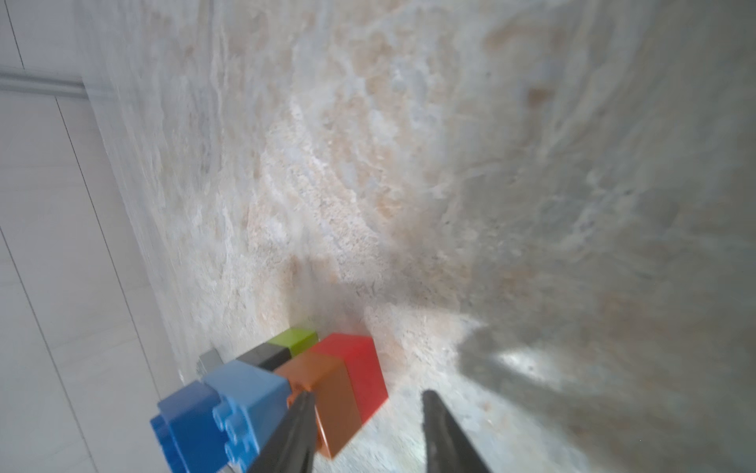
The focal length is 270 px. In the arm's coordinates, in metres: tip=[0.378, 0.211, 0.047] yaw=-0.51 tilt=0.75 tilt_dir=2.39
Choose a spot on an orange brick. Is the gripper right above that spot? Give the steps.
Orange brick: pixel (313, 371)
Spot straight below the gripper: (414, 357)
Offset right in the picture ≈ -0.028 m
Offset up in the picture ≈ -0.003 m
Picture right, in the arm's axes = (cos(yaw), sin(yaw)) = (cos(-0.51), sin(-0.51)) = (0.873, -0.488)
Picture up, in the arm's axes = (-sin(yaw), cos(yaw)) = (0.488, 0.873)
Move = offset right × picture right + offset up × picture up = -0.028 × (0.873, -0.488) + (-0.003) × (0.488, 0.873) = (-0.026, 0.011) m
New position = tip + move = (0.378, 0.211) + (-0.026, 0.011) = (0.352, 0.222) m
Length of the move = √((-0.026)² + 0.011²) = 0.028 m
Lined up (within 0.02 m)? 0.028 ≥ 0.02, so no
